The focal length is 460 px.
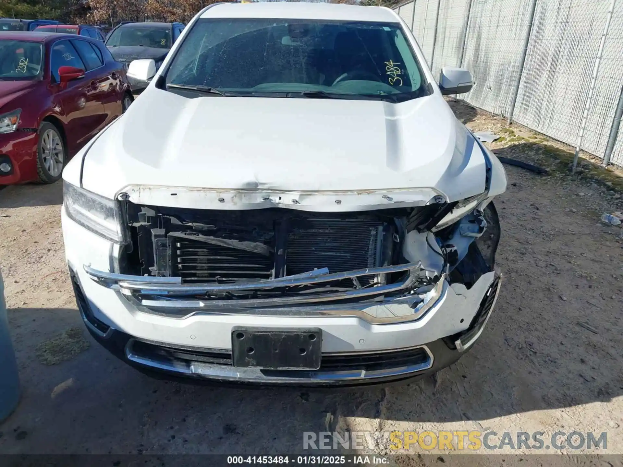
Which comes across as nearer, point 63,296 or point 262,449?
point 262,449

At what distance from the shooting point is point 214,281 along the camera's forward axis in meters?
2.04

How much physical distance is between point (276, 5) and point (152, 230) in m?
2.55

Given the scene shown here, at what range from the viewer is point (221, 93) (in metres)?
2.81

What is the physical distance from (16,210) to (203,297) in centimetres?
384

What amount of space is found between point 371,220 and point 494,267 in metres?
0.66

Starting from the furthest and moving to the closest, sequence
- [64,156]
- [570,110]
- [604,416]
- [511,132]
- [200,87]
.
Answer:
[511,132] > [570,110] > [64,156] > [200,87] > [604,416]

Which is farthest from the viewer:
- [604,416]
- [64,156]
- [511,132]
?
[511,132]

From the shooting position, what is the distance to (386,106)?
2.67 metres

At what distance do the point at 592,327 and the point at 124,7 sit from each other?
2741 cm

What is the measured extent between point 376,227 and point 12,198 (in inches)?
181

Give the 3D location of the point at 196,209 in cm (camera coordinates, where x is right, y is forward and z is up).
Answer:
(-49, 197, 10)

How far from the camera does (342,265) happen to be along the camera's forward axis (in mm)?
2096

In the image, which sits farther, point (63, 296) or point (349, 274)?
point (63, 296)

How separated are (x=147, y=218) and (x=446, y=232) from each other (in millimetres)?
1392

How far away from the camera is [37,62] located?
5391 millimetres

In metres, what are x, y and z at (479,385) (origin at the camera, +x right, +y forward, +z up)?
(0.92, 2.52, -0.83)

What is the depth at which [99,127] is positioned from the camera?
6.34 m

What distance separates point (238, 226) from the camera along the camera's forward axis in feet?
6.68

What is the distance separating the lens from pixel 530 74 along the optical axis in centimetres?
789

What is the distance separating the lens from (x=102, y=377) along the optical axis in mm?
2484

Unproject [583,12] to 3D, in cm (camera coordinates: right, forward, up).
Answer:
(384, 655, 313)

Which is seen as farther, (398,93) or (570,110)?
(570,110)
